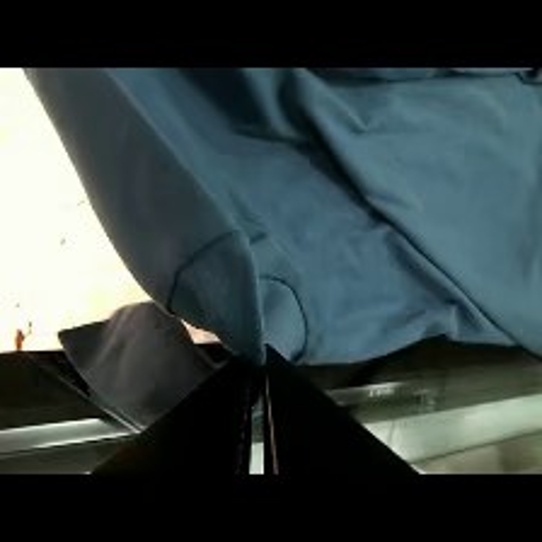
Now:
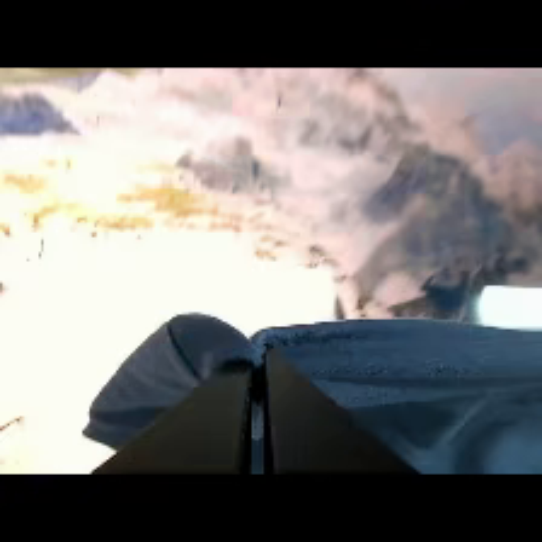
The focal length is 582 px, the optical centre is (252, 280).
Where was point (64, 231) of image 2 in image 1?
out of view
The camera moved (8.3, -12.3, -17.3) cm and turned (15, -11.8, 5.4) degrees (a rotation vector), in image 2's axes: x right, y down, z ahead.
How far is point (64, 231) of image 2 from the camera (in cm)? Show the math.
Same point in image 1: out of view, so can't triangulate
Estimated depth ~ 47.8 cm
